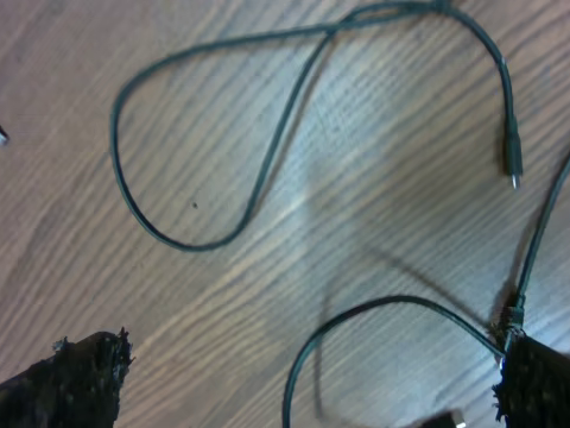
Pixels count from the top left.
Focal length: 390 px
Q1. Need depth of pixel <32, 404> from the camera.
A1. Approx. 2.7 in.

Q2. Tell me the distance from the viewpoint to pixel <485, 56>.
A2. Approx. 8.3 in.

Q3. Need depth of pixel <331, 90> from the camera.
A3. Approx. 9.3 in.

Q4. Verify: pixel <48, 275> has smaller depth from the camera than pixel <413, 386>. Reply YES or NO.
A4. NO.

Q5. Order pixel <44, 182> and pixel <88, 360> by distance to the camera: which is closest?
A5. Pixel <88, 360>.

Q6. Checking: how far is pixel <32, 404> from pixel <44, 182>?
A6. Approx. 10.5 in.

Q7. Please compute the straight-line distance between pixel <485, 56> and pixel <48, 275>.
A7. Approx. 13.4 in.

